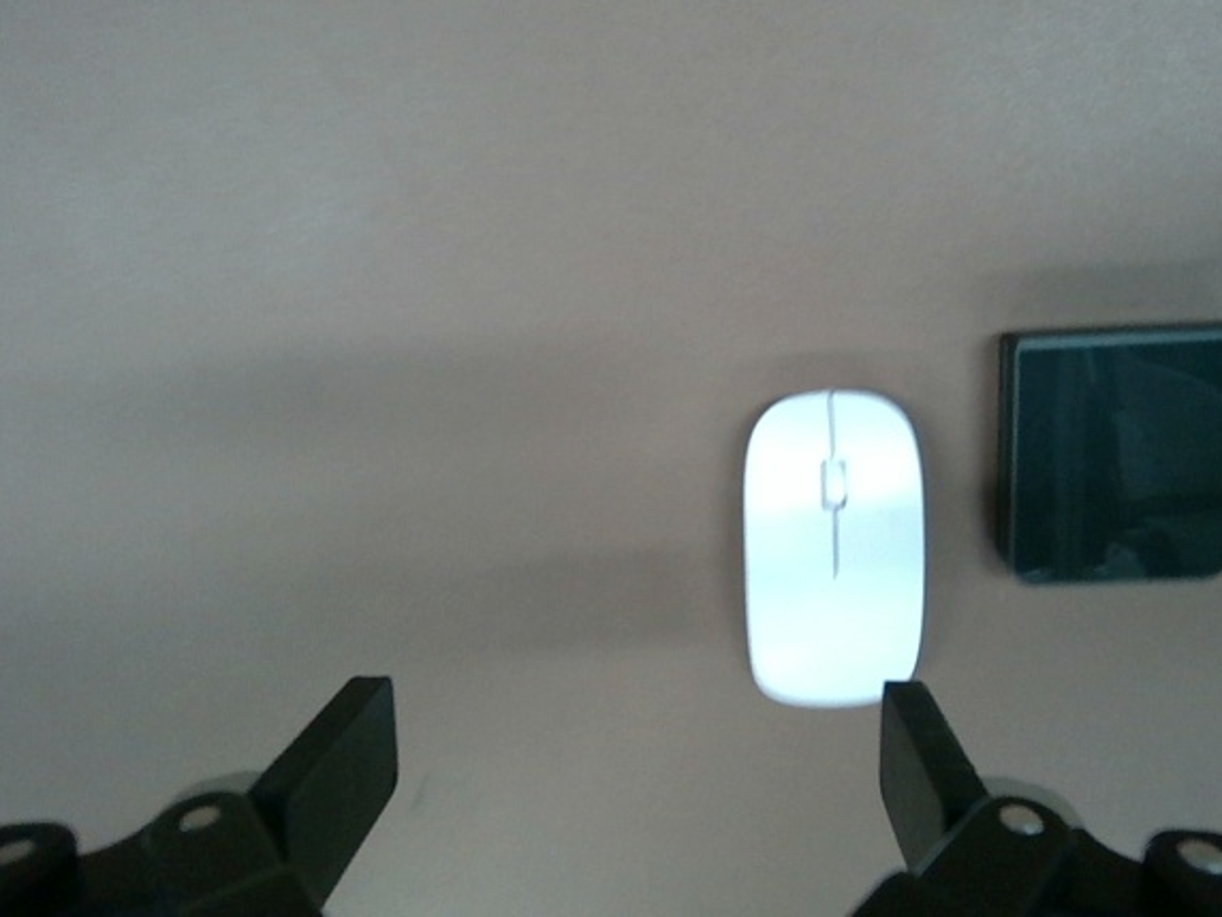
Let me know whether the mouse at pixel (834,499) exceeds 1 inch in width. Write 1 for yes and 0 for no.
1
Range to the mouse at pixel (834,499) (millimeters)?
257 millimeters or so.
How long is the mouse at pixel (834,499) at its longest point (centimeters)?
Estimated 10.8 centimeters.
